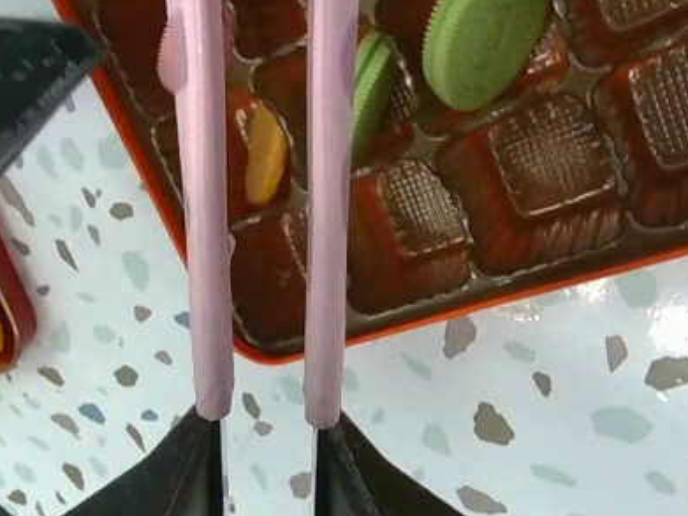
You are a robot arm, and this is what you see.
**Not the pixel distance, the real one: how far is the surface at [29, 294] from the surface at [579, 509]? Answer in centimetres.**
28.8 centimetres

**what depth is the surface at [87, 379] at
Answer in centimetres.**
36.3 centimetres, roughly.

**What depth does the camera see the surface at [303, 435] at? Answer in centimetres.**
The depth is 31.5 centimetres.

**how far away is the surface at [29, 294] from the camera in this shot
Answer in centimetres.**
Estimated at 35.9 centimetres.

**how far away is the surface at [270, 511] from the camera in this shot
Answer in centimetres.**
The camera is 34.0 centimetres from the surface at [270, 511].

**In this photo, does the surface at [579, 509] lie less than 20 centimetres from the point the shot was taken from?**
no

